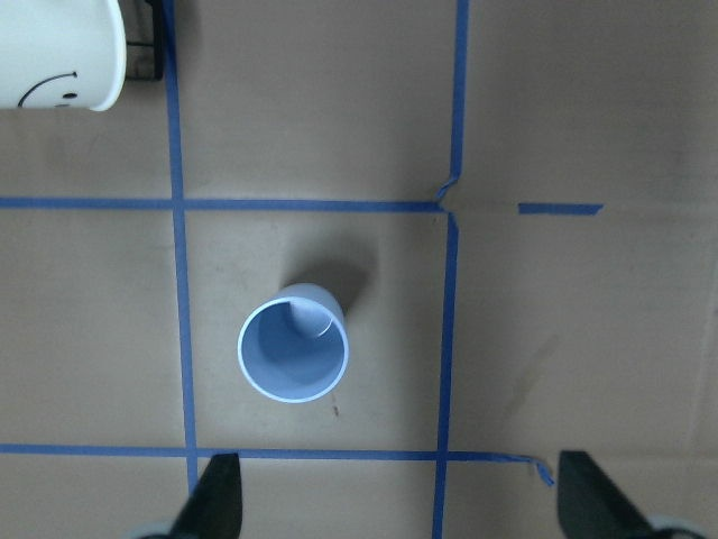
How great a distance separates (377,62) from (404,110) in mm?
45

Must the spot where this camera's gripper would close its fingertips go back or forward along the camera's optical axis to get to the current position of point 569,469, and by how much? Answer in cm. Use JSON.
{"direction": "back", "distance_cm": 2.3}

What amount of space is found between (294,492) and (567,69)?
0.458 m

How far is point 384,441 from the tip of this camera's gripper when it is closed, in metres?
0.354

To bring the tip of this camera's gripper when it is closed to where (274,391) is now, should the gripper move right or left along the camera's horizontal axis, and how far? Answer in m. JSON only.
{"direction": "left", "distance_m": 0.078}

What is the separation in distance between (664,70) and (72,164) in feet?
1.662

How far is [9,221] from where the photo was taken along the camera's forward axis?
1.491ft

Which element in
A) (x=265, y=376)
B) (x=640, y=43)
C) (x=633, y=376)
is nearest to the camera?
(x=265, y=376)

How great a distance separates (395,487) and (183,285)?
0.919 ft

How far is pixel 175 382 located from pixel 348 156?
0.263 meters

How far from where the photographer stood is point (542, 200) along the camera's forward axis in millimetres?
452

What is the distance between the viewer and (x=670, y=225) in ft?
1.494

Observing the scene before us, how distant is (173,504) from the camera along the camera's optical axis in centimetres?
51.1

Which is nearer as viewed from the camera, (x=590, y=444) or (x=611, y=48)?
(x=611, y=48)

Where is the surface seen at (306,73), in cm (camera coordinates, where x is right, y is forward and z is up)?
(-4.7, 43.1, 16.2)

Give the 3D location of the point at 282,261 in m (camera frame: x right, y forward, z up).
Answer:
(-0.073, 0.463, 0.007)

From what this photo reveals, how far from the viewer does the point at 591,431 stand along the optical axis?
495mm

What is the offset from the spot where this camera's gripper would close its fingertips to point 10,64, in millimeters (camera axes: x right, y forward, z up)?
(-213, 133, 175)

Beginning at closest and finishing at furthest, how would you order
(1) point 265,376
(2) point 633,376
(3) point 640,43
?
1. (1) point 265,376
2. (3) point 640,43
3. (2) point 633,376

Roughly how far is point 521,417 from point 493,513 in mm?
106

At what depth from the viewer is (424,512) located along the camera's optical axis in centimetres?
51.3

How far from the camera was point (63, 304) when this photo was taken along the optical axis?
0.470 meters

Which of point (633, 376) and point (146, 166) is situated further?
point (633, 376)

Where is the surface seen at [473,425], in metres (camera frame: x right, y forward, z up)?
(0.105, 0.494, -0.149)

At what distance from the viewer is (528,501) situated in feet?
1.673

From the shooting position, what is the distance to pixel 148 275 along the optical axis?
465mm
